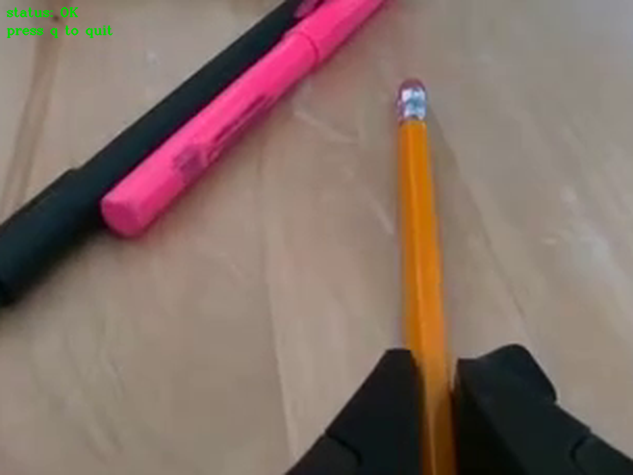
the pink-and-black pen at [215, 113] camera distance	15 cm
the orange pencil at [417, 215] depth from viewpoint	13 cm
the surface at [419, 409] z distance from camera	8 cm
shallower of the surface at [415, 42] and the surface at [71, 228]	the surface at [71, 228]
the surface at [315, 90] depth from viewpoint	18 cm
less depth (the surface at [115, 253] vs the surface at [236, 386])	the surface at [236, 386]
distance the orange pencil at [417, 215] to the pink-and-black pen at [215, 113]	5 cm
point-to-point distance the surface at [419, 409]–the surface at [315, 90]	11 cm
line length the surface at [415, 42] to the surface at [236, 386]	13 cm
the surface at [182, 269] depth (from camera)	13 cm
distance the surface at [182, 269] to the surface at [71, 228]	2 cm
